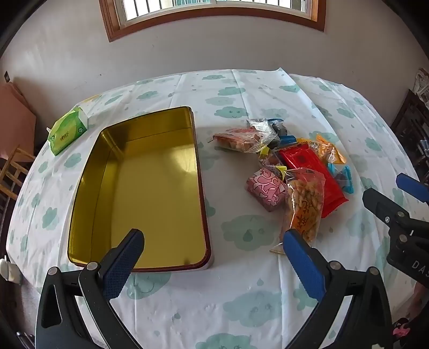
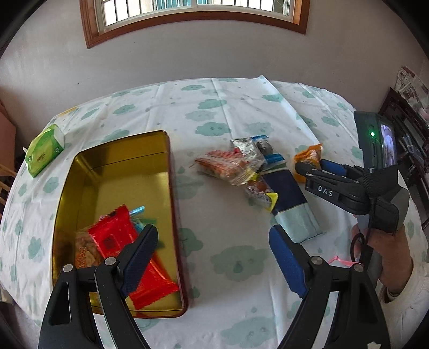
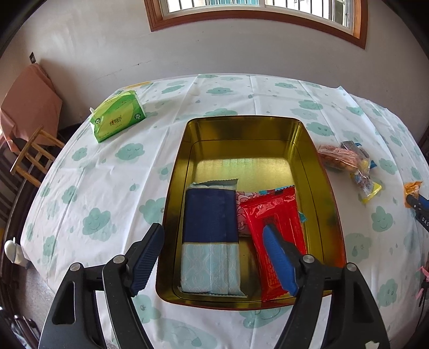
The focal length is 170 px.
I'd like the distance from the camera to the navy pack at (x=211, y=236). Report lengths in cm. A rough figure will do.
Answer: 15 cm.
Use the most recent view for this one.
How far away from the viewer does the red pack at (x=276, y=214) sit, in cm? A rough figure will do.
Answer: 15 cm.
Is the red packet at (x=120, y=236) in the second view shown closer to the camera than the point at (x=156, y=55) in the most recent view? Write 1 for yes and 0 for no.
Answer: 1
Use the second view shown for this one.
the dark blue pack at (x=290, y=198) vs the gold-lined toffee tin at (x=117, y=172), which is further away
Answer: The gold-lined toffee tin.
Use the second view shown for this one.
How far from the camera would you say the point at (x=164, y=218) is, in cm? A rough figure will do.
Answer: 21 cm.
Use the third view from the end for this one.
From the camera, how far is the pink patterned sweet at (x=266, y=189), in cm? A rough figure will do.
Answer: 19 cm.
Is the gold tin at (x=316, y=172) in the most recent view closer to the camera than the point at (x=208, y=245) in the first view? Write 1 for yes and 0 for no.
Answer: 0
